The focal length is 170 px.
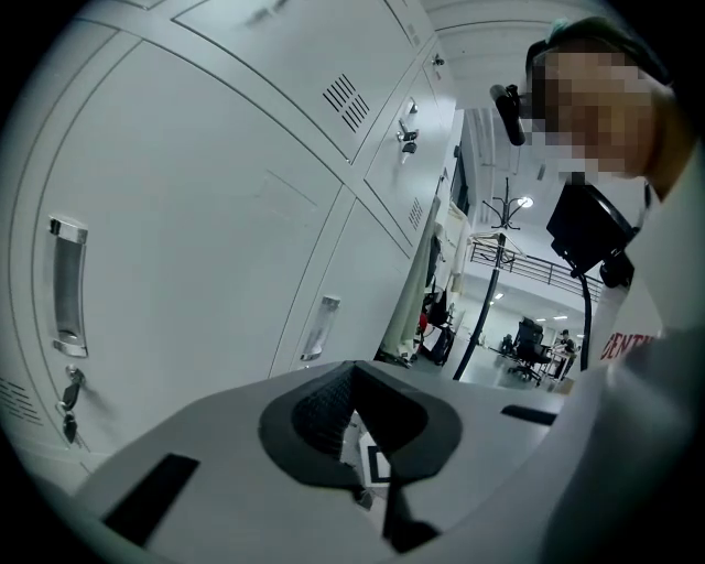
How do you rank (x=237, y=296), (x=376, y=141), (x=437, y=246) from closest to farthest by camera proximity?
1. (x=237, y=296)
2. (x=376, y=141)
3. (x=437, y=246)

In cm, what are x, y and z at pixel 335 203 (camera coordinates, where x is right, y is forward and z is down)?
(-2.2, 19.4, -9.9)

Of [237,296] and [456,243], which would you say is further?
[456,243]

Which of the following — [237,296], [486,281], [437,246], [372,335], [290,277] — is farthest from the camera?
[486,281]

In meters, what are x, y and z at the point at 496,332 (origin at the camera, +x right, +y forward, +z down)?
(4.771, 4.432, 1.656)

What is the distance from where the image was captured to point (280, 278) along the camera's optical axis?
0.169 meters

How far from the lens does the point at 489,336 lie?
450.4 cm

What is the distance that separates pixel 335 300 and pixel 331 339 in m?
0.074

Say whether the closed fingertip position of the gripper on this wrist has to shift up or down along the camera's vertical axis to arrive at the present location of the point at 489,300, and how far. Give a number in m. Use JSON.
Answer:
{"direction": "down", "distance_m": 0.069}

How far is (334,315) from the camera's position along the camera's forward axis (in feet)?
0.844

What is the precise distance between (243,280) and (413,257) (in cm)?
41.1

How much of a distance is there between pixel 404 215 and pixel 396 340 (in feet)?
2.231

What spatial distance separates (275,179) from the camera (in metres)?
0.132

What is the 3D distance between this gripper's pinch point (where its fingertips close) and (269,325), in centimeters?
12.2

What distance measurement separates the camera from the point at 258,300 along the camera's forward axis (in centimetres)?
15.7

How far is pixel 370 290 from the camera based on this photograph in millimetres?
318

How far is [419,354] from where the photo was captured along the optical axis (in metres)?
1.763

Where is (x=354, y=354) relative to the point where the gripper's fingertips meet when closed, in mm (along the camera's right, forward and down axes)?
(-6, 241, 105)

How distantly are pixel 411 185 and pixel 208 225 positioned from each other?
37.2 cm

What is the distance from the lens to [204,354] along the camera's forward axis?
0.123 metres

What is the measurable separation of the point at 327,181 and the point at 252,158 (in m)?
0.087

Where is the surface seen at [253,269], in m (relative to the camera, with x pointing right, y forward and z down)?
(-0.095, 0.145, -0.013)

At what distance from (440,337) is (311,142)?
2.038 metres

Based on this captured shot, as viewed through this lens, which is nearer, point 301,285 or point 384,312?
point 301,285

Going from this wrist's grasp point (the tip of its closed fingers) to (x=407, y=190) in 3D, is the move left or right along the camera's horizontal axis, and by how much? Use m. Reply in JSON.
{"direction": "right", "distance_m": 0.106}

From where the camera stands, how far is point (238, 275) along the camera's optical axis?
0.443ft

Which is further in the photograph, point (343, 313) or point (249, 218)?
point (343, 313)
